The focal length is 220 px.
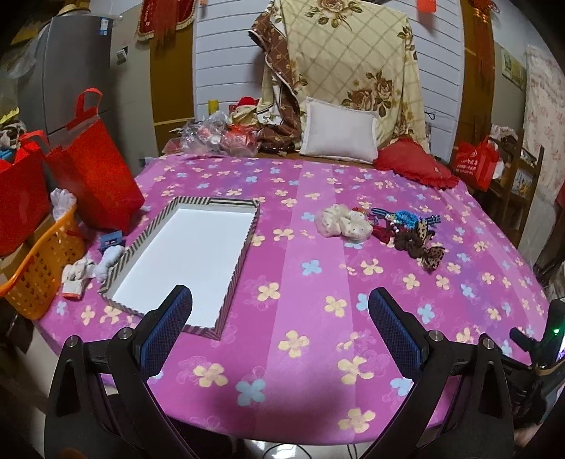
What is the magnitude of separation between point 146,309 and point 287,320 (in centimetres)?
22.7

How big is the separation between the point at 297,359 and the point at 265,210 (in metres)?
0.370

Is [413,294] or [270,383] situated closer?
[270,383]

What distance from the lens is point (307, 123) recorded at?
105.9 cm

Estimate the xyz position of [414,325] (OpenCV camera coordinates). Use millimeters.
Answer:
(56, 39, 71)

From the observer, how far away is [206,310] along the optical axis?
301 mm

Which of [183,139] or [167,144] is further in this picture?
[167,144]

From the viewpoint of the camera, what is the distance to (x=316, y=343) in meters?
0.266

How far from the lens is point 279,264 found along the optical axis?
39.1 centimetres

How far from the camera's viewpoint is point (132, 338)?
0.202 ft

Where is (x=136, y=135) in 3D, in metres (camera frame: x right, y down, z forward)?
(-1.102, -0.737, 1.297)

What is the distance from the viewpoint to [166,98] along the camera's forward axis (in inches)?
43.76

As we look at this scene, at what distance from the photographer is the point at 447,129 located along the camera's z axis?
1035 millimetres

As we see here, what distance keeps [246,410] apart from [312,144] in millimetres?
1072

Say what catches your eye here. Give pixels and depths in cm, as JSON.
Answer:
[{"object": "striped tray", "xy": [184, 261], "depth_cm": 38.1}]

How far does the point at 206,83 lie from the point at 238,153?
0.641m

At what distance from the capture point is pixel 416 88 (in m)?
0.819

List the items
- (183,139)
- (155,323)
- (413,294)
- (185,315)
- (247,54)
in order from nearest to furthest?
(155,323) < (185,315) < (413,294) < (183,139) < (247,54)
